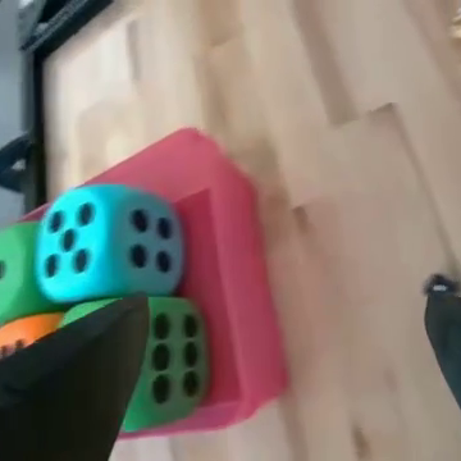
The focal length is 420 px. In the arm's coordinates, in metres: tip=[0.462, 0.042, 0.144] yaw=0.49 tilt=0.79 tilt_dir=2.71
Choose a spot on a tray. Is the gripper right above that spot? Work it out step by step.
Tray: at (237, 295)
Where the gripper would land: (412, 326)
Offset right in the image ≈ -0.084 m
Offset up in the image ≈ 0.017 m
Image right, in the arm's axes = (cos(yaw), sin(yaw)) = (cos(0.49), sin(0.49)) = (0.882, 0.471)
Image up, in the arm's axes = (-sin(yaw), cos(yaw)) = (-0.471, 0.882)
Move = offset right * image right + offset up * image up = -0.084 * (0.882, 0.471) + 0.017 * (-0.471, 0.882) = (-0.082, -0.025) m
New position = tip + move = (0.462, 0.042) + (-0.082, -0.025) = (0.380, 0.017) m
Distance to move = sqrt((-0.082)^2 + (-0.025)^2) = 0.086 m
Lined up (within 0.02 m)? 0.086 >= 0.02, so no
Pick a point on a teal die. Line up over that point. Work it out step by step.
Teal die: at (100, 243)
Where the gripper would land: (412, 326)
Offset right in the image ≈ -0.174 m
Offset up in the image ≈ 0.053 m
Image right, in the arm's axes = (cos(yaw), sin(yaw)) = (cos(0.49), sin(0.49)) = (0.882, 0.471)
Image up, in the arm's axes = (-sin(yaw), cos(yaw)) = (-0.471, 0.882)
Move = offset right * image right + offset up * image up = -0.174 * (0.882, 0.471) + 0.053 * (-0.471, 0.882) = (-0.178, -0.035) m
New position = tip + move = (0.462, 0.042) + (-0.178, -0.035) = (0.284, 0.007) m
Distance to move = sqrt((-0.178)^2 + (-0.035)^2) = 0.181 m
Lined up before the move (within 0.02 m)? 0.181 >= 0.02, so no
